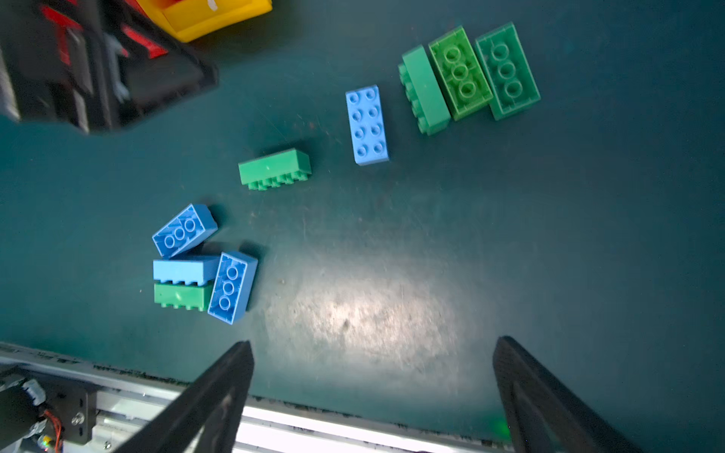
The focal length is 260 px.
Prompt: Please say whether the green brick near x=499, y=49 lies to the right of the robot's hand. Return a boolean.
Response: True

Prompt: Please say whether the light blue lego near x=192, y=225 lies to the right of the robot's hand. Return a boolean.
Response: False

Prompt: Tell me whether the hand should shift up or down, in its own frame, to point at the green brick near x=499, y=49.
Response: In the gripper frame, the vertical direction toward the green brick near x=499, y=49 is up.

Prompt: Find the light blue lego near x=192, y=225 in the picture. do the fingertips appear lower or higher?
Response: The fingertips are lower in the picture.

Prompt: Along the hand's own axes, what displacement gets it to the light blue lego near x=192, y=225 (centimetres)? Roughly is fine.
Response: Shift 19 cm to the left, 5 cm down and 19 cm forward.

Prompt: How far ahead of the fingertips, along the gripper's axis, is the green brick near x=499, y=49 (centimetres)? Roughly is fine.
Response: About 19 cm, forward only.

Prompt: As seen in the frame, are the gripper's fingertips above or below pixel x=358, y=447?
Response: The gripper's fingertips appear above pixel x=358, y=447 in the frame.

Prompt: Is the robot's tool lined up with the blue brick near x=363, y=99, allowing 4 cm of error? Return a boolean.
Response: False

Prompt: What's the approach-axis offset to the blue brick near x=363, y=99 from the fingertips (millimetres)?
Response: Around 199 mm to go.

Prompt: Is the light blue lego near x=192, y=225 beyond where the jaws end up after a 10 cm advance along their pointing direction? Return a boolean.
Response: True

